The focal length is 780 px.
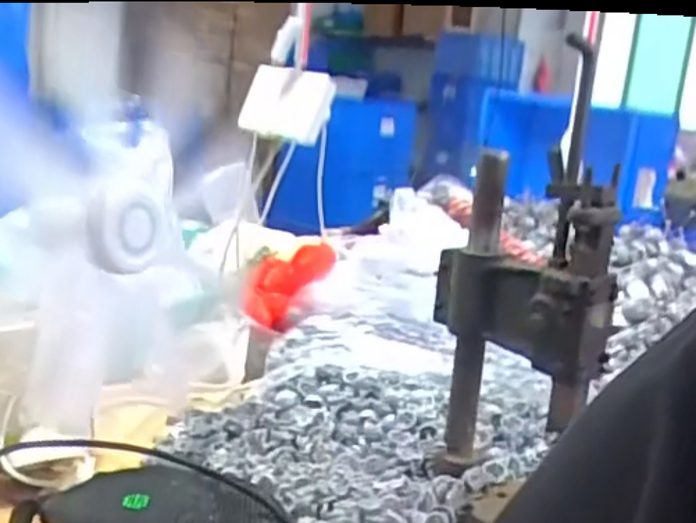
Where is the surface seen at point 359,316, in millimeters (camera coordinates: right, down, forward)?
(15, 73, 1033)

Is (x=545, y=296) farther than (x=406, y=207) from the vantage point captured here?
No

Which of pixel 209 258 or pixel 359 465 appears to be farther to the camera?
pixel 209 258

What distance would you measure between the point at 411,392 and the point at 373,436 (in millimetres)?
91

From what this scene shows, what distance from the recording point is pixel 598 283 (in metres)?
0.650

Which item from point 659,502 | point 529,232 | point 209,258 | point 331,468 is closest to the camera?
point 659,502

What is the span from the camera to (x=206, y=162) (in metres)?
1.416

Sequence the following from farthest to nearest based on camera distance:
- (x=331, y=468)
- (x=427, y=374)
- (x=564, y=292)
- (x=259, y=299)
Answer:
(x=259, y=299), (x=427, y=374), (x=331, y=468), (x=564, y=292)

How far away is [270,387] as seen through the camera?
0.925 meters

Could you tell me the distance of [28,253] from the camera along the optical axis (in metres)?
1.052

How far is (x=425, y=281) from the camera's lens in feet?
3.875

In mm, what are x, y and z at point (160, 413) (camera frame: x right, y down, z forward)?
(-212, 172, 879)

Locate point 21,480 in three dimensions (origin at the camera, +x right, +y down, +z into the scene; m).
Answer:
(-0.293, 0.196, 0.695)

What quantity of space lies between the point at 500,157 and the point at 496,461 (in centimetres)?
30.9

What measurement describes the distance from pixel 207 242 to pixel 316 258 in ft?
1.230

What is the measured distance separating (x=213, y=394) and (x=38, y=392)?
0.796ft

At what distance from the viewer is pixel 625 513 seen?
19.8 centimetres

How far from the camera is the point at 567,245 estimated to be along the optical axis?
26.50 inches

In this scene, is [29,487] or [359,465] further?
[359,465]

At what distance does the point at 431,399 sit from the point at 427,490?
185mm

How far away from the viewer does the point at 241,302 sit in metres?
1.028

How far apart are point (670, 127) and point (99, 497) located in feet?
6.901

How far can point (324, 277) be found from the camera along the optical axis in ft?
3.538
